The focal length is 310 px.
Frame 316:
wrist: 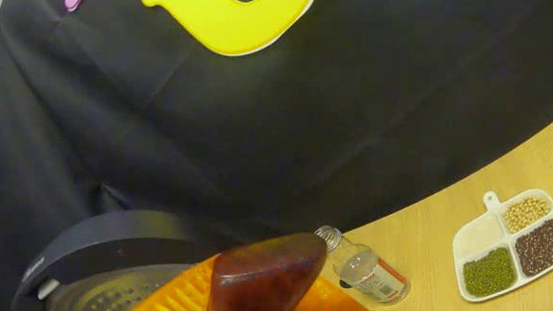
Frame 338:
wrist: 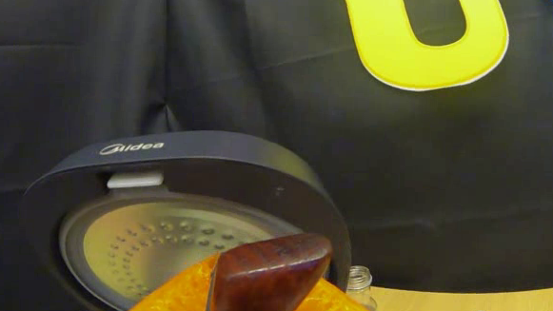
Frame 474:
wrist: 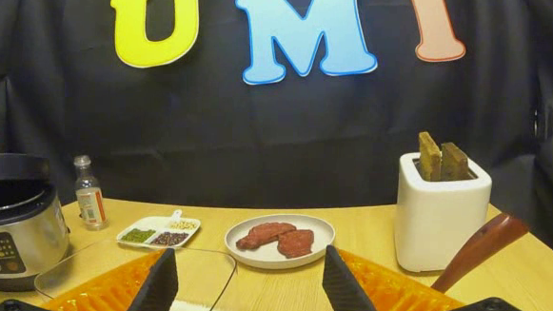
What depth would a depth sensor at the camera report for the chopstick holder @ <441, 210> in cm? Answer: 34.5 cm
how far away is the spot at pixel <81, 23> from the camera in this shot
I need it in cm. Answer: 73.0 cm
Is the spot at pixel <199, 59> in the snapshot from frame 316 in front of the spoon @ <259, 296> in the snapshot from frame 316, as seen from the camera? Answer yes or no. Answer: No
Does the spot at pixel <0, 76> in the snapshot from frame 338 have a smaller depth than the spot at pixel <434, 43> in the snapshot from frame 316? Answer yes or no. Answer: No
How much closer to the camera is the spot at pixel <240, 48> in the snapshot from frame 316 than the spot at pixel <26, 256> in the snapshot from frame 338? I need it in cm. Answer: 7.5 cm
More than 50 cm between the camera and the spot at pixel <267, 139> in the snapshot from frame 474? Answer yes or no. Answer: Yes
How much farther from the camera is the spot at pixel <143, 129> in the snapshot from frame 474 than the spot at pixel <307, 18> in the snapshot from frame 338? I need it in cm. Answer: 24.8 cm
